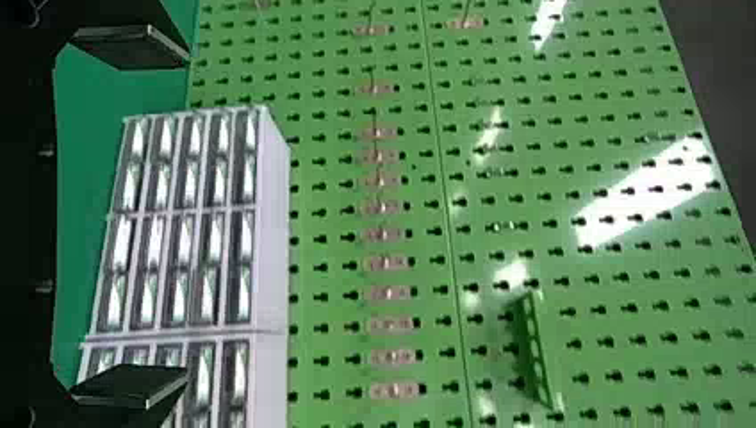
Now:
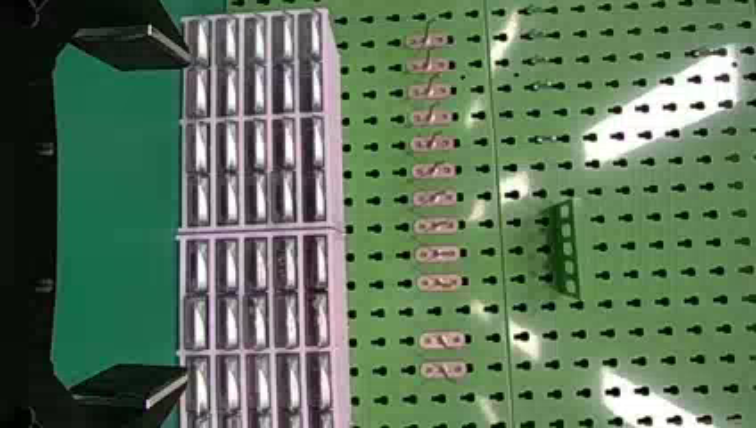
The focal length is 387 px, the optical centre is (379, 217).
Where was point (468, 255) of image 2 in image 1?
[424, 358]
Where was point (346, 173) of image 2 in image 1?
[293, 268]
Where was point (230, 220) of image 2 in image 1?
[144, 324]
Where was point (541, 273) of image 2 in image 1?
[510, 377]
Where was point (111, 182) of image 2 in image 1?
out of view
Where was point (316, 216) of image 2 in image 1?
[239, 318]
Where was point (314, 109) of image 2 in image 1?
[245, 202]
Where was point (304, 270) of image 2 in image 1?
[221, 382]
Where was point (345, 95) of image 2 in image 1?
[294, 188]
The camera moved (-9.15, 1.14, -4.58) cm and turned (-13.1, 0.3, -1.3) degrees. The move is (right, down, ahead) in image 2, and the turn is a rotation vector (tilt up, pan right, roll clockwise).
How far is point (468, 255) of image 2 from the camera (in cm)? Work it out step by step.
In image 1: (424, 358)
Lens distortion: small
Corrected for the turn = (424, 358) rotated by (13.1, -0.3, 1.3) degrees = (418, 265)
Parallax in x = 418 - 468 = -50 px
Pixels from centre = 418 - 379 = 39 px
Depth = (focal length × move right - pixels from centre × move ahead) / parallax = (387 × (-9.15) - 39 × (-4.58)) / (-50) = (-3541.05 - (-178.62)) / (-50) = -3362.43 / (-50) = 67.2 cm
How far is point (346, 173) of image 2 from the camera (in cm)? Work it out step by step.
In image 1: (293, 268)
Lens distortion: small
Corrected for the turn = (293, 268) rotated by (13.1, -0.3, 1.3) degrees = (291, 177)
Parallax in x = 291 - 346 = -55 px
Pixels from centre = 291 - 379 = -88 px
Depth = (focal length × move right - pixels from centre × move ahead) / parallax = (387 × (-9.15) - (-88) × (-4.58)) / (-55) = (-3541.05 - 403.04) / (-55) = -3944.09 / (-55) = 71.7 cm
